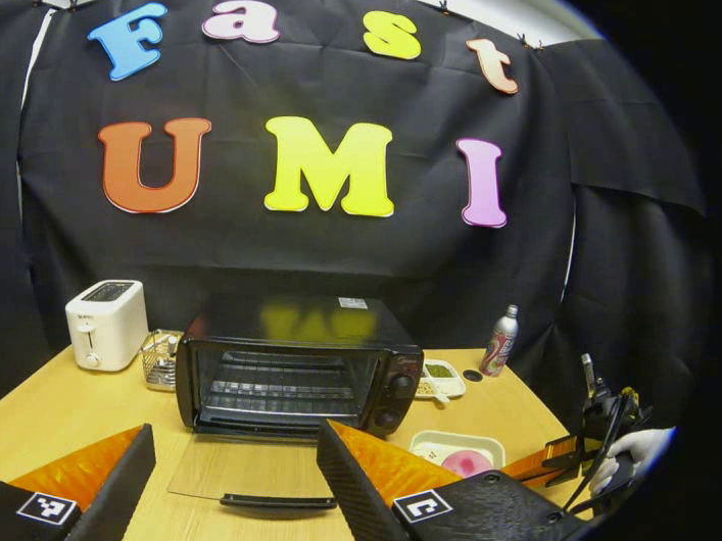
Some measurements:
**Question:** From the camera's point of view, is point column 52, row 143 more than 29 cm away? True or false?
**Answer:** True

